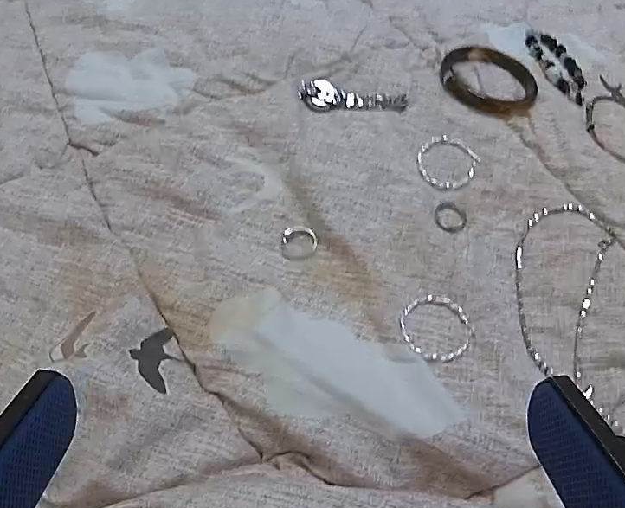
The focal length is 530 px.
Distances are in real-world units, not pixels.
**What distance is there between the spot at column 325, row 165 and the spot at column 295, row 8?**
17.9 centimetres

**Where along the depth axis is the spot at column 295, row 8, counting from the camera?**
42.1 centimetres

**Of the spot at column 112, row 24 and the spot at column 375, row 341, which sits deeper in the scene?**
the spot at column 112, row 24

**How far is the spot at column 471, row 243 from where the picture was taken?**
30.4 centimetres

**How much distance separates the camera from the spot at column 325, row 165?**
33.2 centimetres

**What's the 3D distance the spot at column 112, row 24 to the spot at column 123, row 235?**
22.4 centimetres

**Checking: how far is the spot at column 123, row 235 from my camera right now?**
29.8 centimetres

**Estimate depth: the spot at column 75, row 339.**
25.8 centimetres

